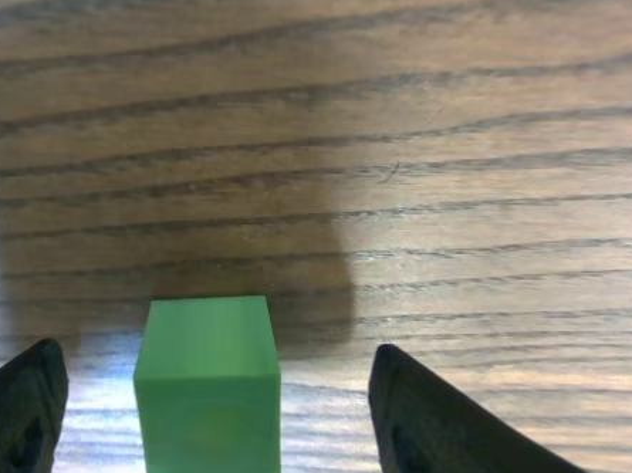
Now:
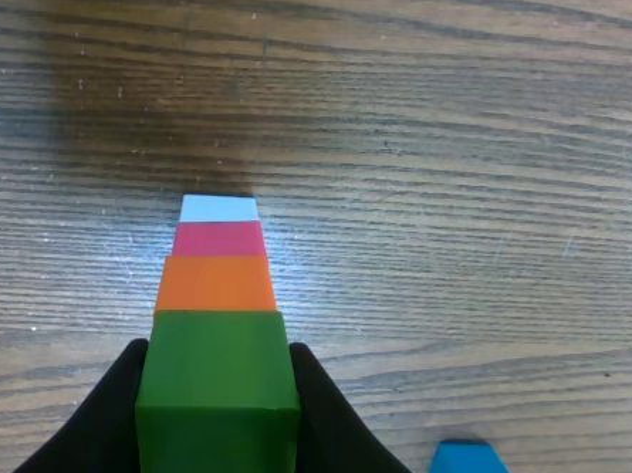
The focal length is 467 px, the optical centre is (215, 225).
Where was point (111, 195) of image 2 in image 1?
out of view
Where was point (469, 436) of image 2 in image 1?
out of view
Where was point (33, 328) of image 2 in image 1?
out of view
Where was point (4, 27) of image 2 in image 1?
out of view
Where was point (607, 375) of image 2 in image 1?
out of view
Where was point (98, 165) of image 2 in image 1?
out of view
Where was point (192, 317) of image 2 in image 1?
moved
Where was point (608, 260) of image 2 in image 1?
out of view
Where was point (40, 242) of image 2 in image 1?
out of view
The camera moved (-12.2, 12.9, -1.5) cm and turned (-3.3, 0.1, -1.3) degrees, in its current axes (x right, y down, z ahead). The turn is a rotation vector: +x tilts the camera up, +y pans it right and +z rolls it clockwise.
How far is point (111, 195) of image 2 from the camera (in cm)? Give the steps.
Same point in image 1: out of view, so can't triangulate
Depth by eye: about 16.8 cm
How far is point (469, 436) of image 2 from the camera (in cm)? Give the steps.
Same point in image 1: out of view, so can't triangulate
Depth by eye: about 21.4 cm
